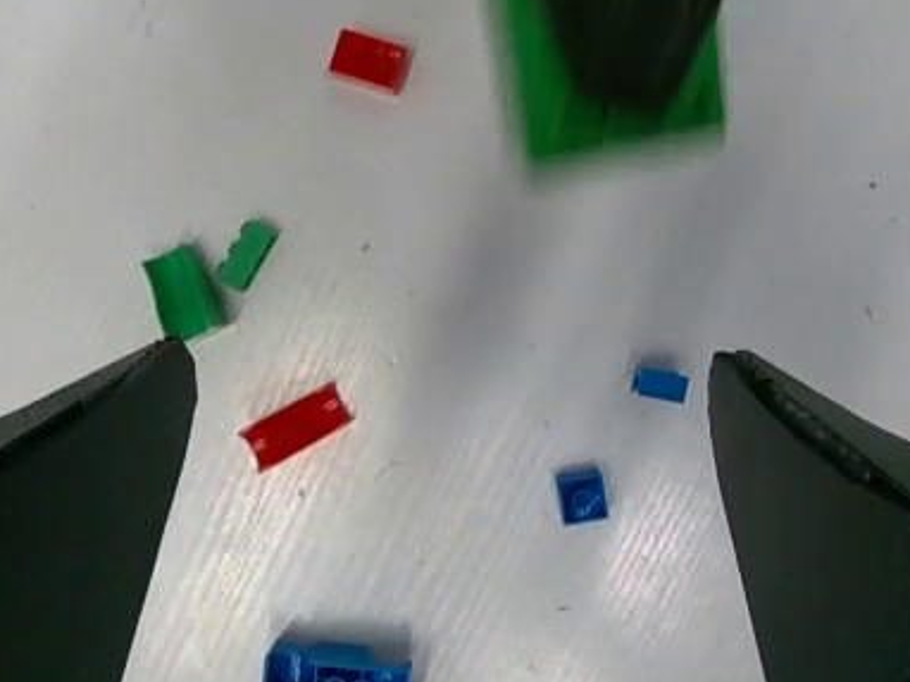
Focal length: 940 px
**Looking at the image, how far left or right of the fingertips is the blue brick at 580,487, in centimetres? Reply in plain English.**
The left/right gap between the gripper fingers and the blue brick at 580,487 measures 3.8 cm right.

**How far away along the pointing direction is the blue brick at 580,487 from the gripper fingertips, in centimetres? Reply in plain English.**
In the gripper's forward direction, the gap from the tips to the blue brick at 580,487 measures 6.0 cm.

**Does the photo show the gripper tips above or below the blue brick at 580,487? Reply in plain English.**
The gripper tips appear above the blue brick at 580,487 in the photo.

